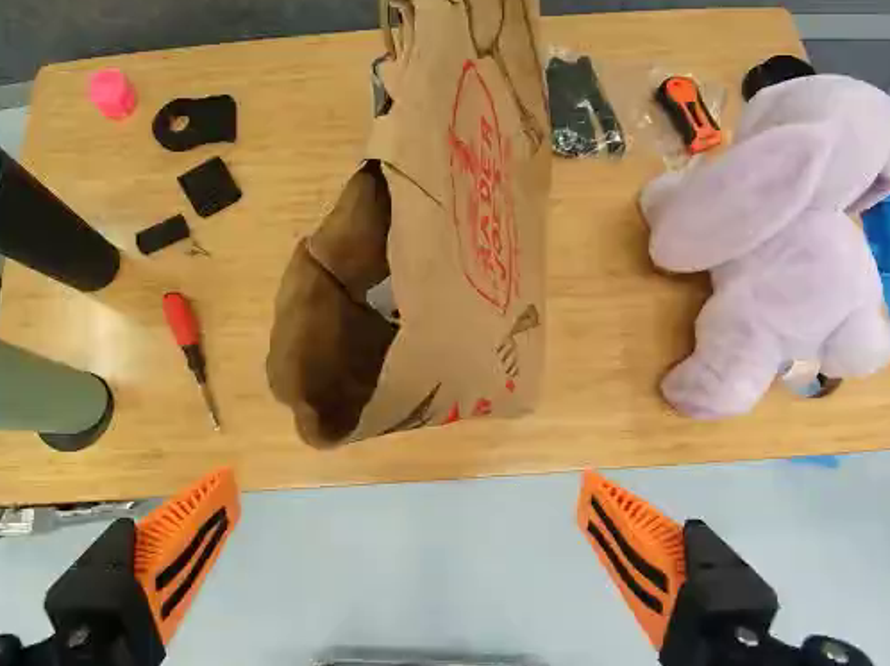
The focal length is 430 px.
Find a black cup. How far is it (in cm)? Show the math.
Pixel: (18, 213)
Endpoints: (2, 253), (38, 181)
Apparent size = √((38 − 2)² + (253 − 181)²) = 80 px
Real size ≈ 7.7 cm
Distance = focal length × real size ÷ apparent size = 430 × 7.7 ÷ 80 = 41.4 cm
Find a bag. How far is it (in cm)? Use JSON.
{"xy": [479, 240], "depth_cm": 31.5}
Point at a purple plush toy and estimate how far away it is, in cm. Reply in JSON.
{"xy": [796, 240], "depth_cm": 36.8}
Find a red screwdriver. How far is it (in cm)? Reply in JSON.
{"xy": [183, 329], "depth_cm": 48.1}
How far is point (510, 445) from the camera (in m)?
0.46
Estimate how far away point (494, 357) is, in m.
0.27
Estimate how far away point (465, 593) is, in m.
1.08
